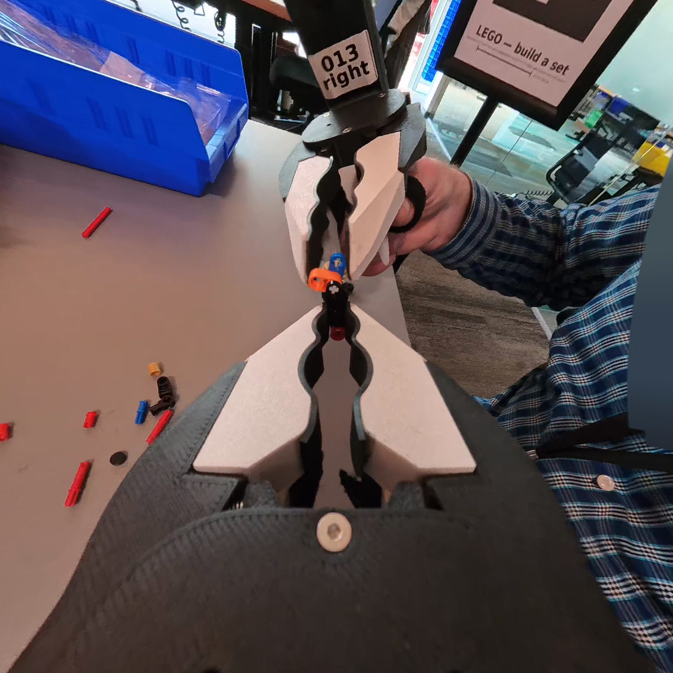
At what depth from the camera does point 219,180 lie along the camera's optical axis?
381mm

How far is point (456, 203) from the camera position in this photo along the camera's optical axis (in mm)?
240

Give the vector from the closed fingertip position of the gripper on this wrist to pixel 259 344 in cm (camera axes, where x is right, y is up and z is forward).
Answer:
(-7.1, -2.3, 10.8)

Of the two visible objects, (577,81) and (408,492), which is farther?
(577,81)

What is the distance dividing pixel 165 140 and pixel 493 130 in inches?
179.87

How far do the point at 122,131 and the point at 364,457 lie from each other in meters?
0.392

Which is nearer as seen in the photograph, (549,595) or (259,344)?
(549,595)

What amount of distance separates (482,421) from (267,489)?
0.183ft

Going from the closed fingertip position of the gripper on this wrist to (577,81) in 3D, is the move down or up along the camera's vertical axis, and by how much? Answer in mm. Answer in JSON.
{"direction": "up", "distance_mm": 375}

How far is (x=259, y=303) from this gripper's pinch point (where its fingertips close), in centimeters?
15.6

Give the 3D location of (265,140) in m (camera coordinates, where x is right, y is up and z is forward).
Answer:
(-0.121, 0.335, 0.483)

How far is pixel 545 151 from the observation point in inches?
138.91

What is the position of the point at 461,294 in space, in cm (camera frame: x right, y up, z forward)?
(74.4, 25.2, 168.5)

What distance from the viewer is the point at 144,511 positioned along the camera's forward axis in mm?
56

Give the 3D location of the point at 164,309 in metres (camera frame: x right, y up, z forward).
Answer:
(-0.153, 0.024, 0.252)

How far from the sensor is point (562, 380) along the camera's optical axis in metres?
0.238

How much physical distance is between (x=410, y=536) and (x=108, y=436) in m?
0.218

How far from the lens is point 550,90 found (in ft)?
1.489

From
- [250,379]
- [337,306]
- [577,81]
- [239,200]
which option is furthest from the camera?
[577,81]

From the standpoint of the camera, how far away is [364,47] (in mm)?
174

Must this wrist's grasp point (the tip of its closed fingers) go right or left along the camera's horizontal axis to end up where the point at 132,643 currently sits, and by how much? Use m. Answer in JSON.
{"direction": "left", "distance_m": 0.028}

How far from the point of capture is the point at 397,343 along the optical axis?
0.104 metres

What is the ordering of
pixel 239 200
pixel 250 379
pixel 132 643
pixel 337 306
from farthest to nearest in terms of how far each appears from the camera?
pixel 239 200 → pixel 337 306 → pixel 250 379 → pixel 132 643

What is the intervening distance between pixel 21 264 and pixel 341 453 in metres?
0.309

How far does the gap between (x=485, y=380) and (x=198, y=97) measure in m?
1.415

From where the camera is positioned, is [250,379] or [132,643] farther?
[250,379]

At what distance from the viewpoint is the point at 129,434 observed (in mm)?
192
